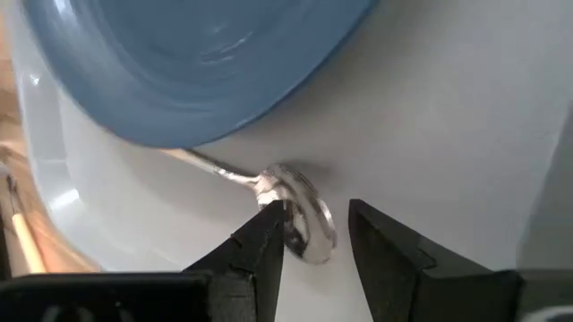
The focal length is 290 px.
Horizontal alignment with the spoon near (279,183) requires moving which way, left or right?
left
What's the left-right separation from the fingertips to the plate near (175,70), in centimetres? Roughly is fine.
left by 7
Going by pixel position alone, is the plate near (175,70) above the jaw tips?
yes
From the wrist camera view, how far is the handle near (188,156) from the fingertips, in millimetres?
93
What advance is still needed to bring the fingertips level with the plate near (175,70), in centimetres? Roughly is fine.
6
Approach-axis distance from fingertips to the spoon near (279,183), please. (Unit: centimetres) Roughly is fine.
2
